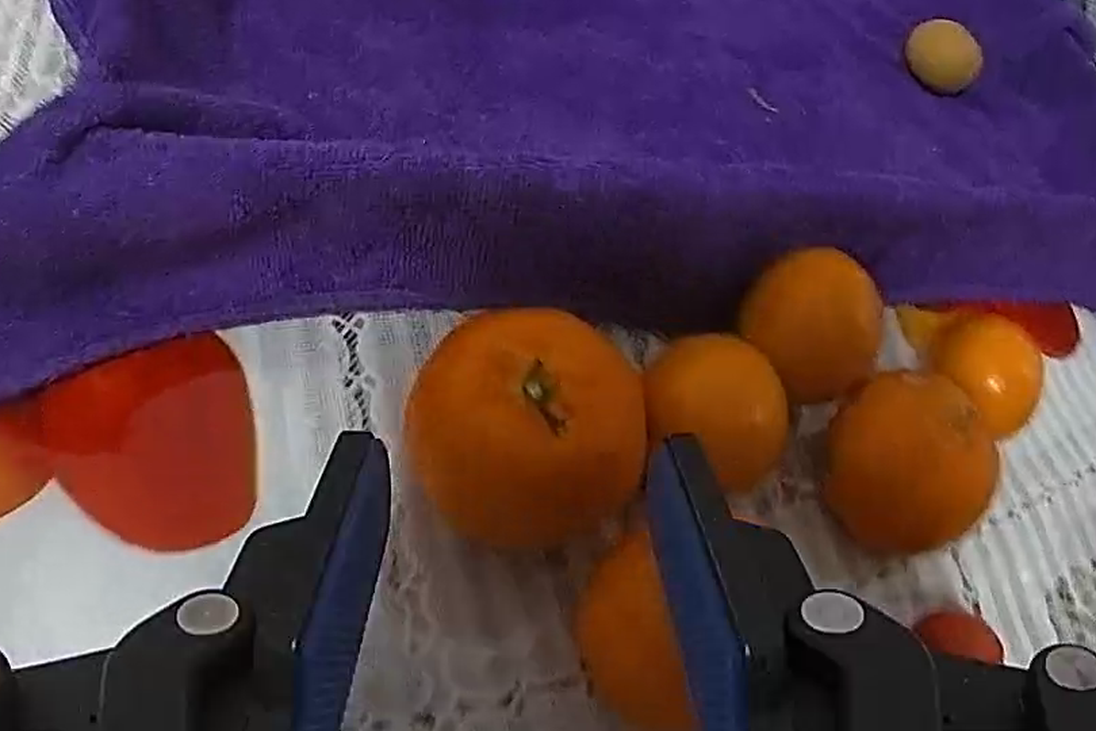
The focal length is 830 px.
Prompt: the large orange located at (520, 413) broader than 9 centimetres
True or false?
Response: False

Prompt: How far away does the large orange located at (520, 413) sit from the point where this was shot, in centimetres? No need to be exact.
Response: 13 centimetres

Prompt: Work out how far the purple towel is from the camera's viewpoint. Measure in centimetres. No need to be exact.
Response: 23 centimetres

